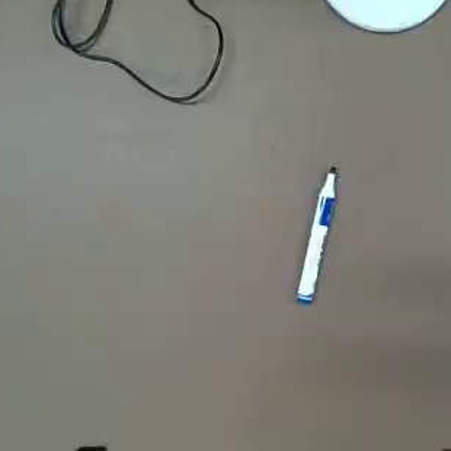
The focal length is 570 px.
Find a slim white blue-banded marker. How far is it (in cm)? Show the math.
Location: (326, 197)
Endpoints: (303, 303), (333, 167)
Size in pixels = √((333 - 303)² + (303 - 167)²) = 139 px
True size ≈ 13.7 cm
Distance = focal length · true size / size in pixels = 570 · 13.7 / 139 = 56.2 cm
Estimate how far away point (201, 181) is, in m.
0.554
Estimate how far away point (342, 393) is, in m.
0.582
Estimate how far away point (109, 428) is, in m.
0.580
